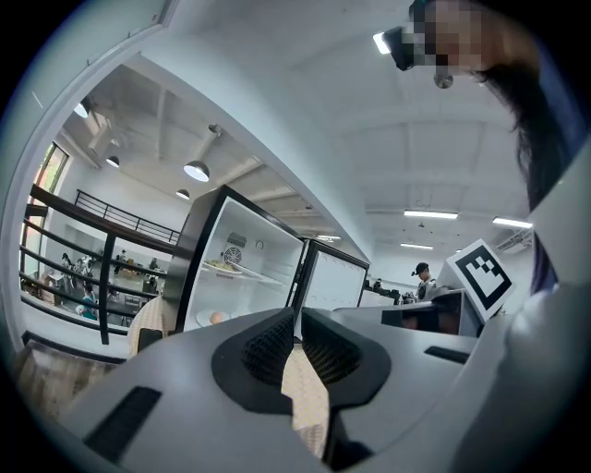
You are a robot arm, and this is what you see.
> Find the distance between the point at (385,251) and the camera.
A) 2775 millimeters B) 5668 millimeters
B
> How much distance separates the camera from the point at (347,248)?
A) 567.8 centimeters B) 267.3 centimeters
A
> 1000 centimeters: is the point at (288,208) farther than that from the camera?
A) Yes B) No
B
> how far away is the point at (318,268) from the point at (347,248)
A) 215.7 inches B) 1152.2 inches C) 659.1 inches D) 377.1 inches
A
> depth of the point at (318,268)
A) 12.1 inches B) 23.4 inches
B
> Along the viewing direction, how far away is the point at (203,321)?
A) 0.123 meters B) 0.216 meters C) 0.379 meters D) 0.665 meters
C
